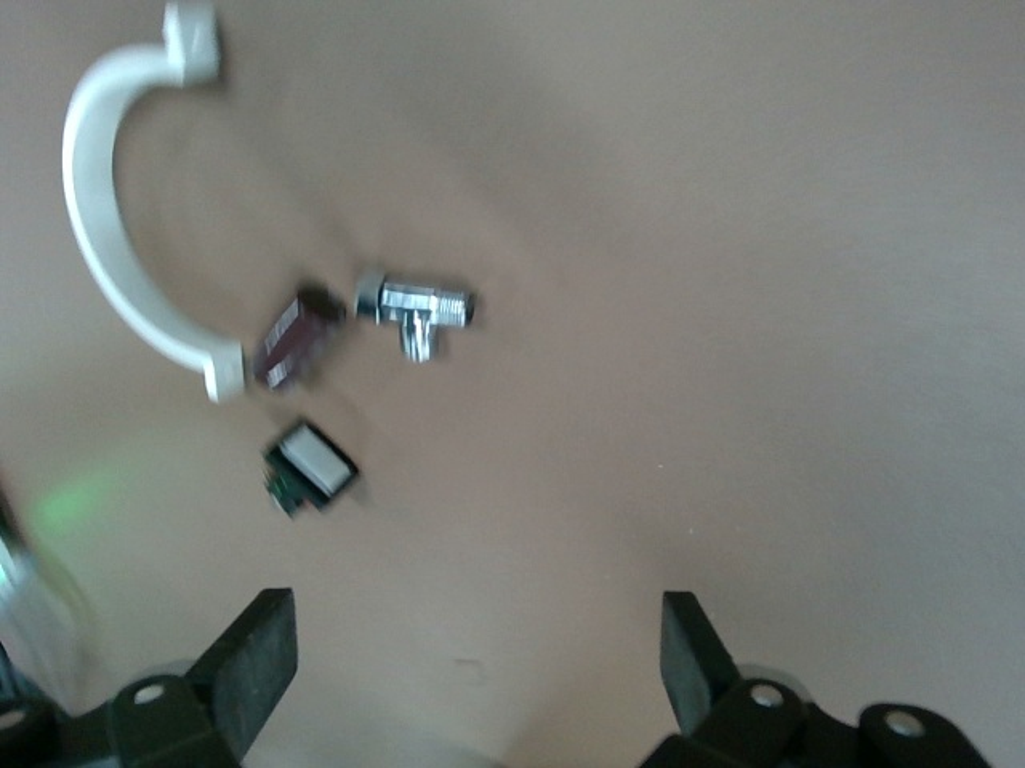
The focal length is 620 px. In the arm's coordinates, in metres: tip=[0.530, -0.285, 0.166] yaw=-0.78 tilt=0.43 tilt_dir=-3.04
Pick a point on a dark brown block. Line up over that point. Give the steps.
Dark brown block: pixel (290, 340)
Spot straight below the gripper: (590, 380)
Error right in the image ≈ -0.157 m
Error up in the image ≈ 0.018 m
Image right, in the arm's axes = (cos(yaw), sin(yaw)) = (cos(-0.78), sin(-0.78)) = (0.711, -0.703)
Image up, in the arm's axes = (-sin(yaw), cos(yaw)) = (0.703, 0.711)
Move = error right × image right + error up × image up = -0.157 × (0.711, -0.703) + 0.018 × (0.703, 0.711) = (-0.099, 0.123) m
Target = tip + move = (0.530, -0.285) + (-0.099, 0.123) = (0.431, -0.162) m
Distance to move = √((-0.099)² + 0.123²) = 0.158 m
Lined up before moving (within 0.02 m)? 0.158 ≥ 0.02, so no
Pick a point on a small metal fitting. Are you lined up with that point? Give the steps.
Small metal fitting: pixel (412, 306)
Spot straight below the gripper: (590, 380)
Error right in the image ≈ -0.086 m
Error up in the image ≈ 0.039 m
Image right, in the arm's axes = (cos(yaw), sin(yaw)) = (cos(-0.78), sin(-0.78)) = (0.711, -0.703)
Image up, in the arm's axes = (-sin(yaw), cos(yaw)) = (0.703, 0.711)
Move = error right × image right + error up × image up = -0.086 × (0.711, -0.703) + 0.039 × (0.703, 0.711) = (-0.034, 0.088) m
Target = tip + move = (0.530, -0.285) + (-0.034, 0.088) = (0.496, -0.197) m
Distance to move = √((-0.034)² + 0.088²) = 0.094 m
Lined up (within 0.02 m)? 0.094 ≥ 0.02, so no
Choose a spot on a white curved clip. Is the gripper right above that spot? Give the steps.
White curved clip: pixel (95, 210)
Spot straight below the gripper: (590, 380)
Error right in the image ≈ -0.281 m
Error up in the image ≈ 0.082 m
Image right, in the arm's axes = (cos(yaw), sin(yaw)) = (cos(-0.78), sin(-0.78)) = (0.711, -0.703)
Image up, in the arm's axes = (-sin(yaw), cos(yaw)) = (0.703, 0.711)
Move = error right × image right + error up × image up = -0.281 × (0.711, -0.703) + 0.082 × (0.703, 0.711) = (-0.142, 0.256) m
Target = tip + move = (0.530, -0.285) + (-0.142, 0.256) = (0.388, -0.029) m
Distance to move = √((-0.142)² + 0.256²) = 0.293 m
Lined up (within 0.02 m)? 0.293 ≥ 0.02, so no
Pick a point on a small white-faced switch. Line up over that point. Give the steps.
Small white-faced switch: pixel (314, 468)
Spot straight below the gripper: (590, 380)
Error right in the image ≈ -0.158 m
Error up in the image ≈ -0.062 m
Image right, in the arm's axes = (cos(yaw), sin(yaw)) = (cos(-0.78), sin(-0.78)) = (0.711, -0.703)
Image up, in the arm's axes = (-sin(yaw), cos(yaw)) = (0.703, 0.711)
Move = error right × image right + error up × image up = -0.158 × (0.711, -0.703) + (-0.062) × (0.703, 0.711) = (-0.156, 0.067) m
Target = tip + move = (0.530, -0.285) + (-0.156, 0.067) = (0.374, -0.218) m
Distance to move = √((-0.156)² + 0.067²) = 0.170 m
Lined up before moving (within 0.02 m)? 0.170 ≥ 0.02, so no
